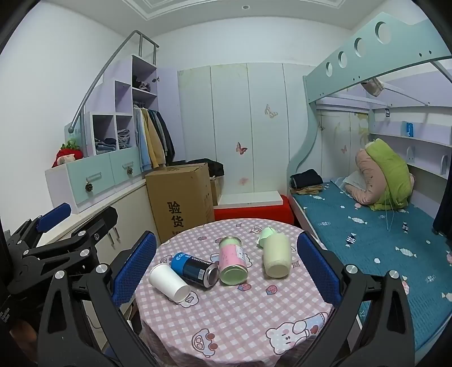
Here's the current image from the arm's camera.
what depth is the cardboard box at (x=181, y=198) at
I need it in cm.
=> Maybe 126.2 cm.
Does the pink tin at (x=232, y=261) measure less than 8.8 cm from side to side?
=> Yes.
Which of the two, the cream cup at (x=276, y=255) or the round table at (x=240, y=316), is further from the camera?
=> The cream cup is the farther one.
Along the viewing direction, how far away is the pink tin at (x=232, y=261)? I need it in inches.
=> Its depth is about 15.0 in.
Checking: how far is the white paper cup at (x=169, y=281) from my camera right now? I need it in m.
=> The white paper cup at (x=169, y=281) sits about 0.337 m away.
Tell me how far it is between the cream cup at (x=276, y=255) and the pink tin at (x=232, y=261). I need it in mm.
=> Around 105 mm, point to point.
